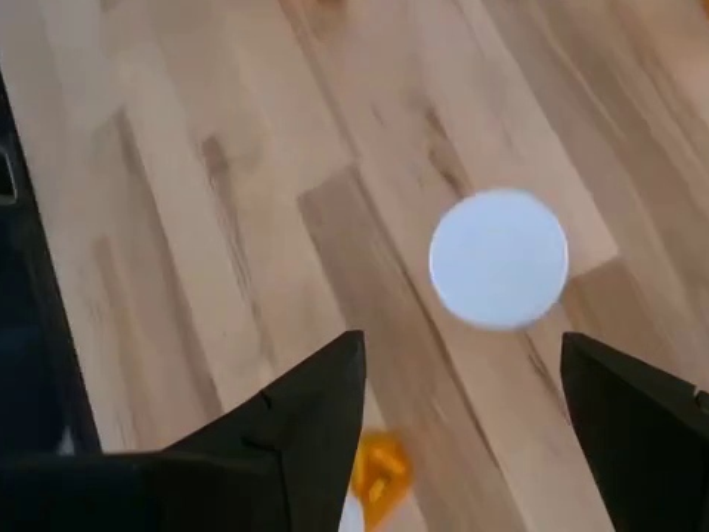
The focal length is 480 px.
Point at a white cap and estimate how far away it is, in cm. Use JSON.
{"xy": [501, 256], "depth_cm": 15.2}
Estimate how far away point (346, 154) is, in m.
0.248
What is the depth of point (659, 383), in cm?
7.8
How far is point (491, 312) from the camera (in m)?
0.151
